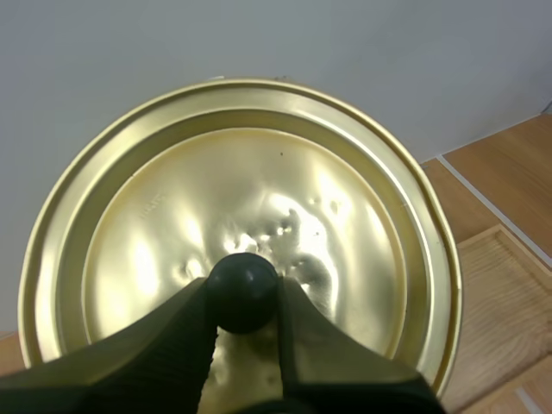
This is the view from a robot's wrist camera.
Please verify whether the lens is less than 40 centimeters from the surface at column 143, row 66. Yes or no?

Yes.

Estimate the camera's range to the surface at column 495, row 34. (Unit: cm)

37.9

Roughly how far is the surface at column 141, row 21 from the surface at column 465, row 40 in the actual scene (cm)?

33.4

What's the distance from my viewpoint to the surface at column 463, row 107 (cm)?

47.8

